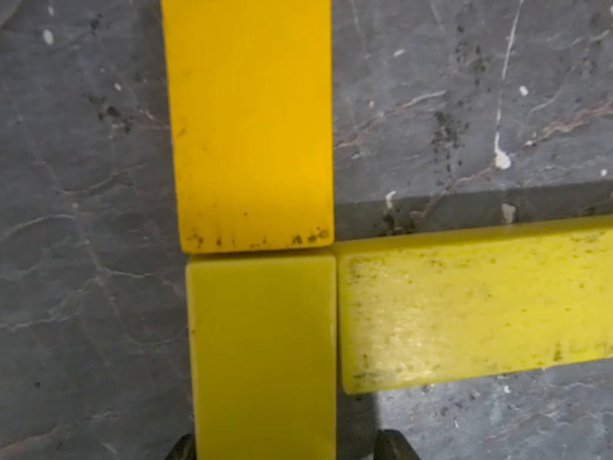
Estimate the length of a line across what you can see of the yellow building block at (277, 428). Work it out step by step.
Actual size ≈ 2.8 cm
Opposite edges: (196, 431), (335, 427)
Apparent size = √((335 - 196)² + (431 - 427)²) = 139 px
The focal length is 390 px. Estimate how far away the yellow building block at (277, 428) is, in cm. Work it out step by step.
Distance = focal length × actual size / apparent size = 390 × 2.8 / 139 = 7.9 cm
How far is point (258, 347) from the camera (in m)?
0.077
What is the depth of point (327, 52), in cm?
6.9
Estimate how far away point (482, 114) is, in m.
0.089
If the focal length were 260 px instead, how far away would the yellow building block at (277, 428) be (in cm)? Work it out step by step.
Distance = focal length × actual size / apparent size = 260 × 2.8 / 139 = 5.2 cm
